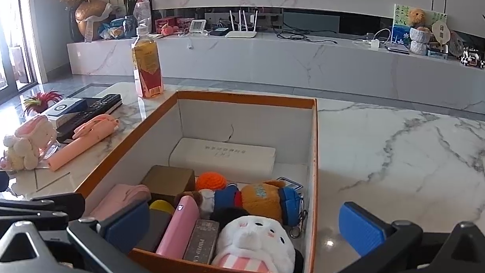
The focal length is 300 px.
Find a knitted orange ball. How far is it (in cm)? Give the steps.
Location: (214, 181)
Edge pixels: (195, 181), (227, 181)
Size in pixels = 227 - 195 = 32 px
Physical size ≈ 4.0 cm
Depth = focal length * physical size / size in pixels = 300 * 4.0 / 32 = 37.5 cm
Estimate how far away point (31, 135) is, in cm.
44.7
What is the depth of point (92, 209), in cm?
25.6
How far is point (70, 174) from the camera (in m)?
0.452
